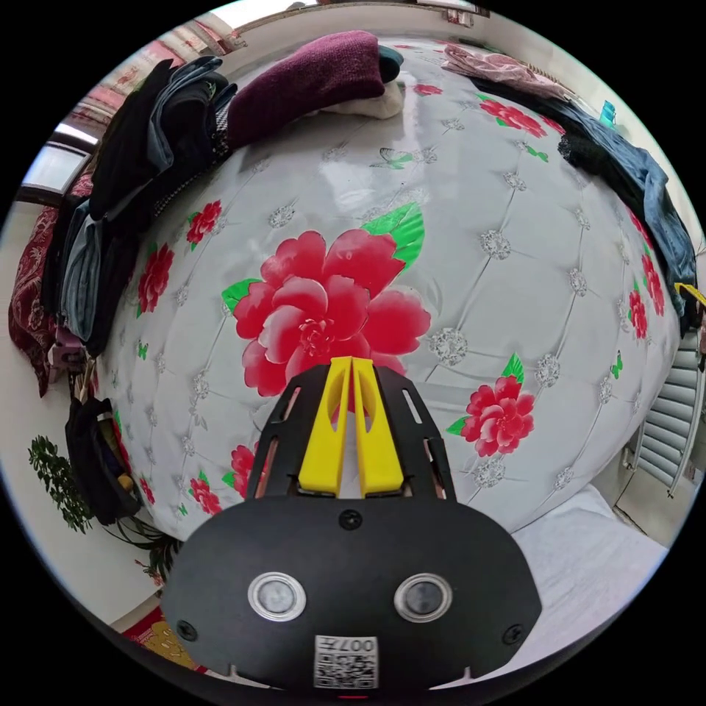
The surface at (483, 396) or the surface at (259, 251): which one is nearer the camera? Return JSON.
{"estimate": "surface at (483, 396)"}
The surface at (263, 387) or the surface at (418, 270): which one is nearer the camera? Return JSON.
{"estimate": "surface at (418, 270)"}
Under 3.1 inches from the camera, the surface at (384, 209)? Return JSON.
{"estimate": false}
What's the camera's distance to the surface at (382, 300), in inches? Return JSON.
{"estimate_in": 6.8}
Say how far the surface at (398, 292) is from the surface at (263, 387). I need it in inches. Return JSON.
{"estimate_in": 6.2}
i need the depth for the surface at (398, 292)
I need it in inches. Return JSON.
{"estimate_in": 6.7}
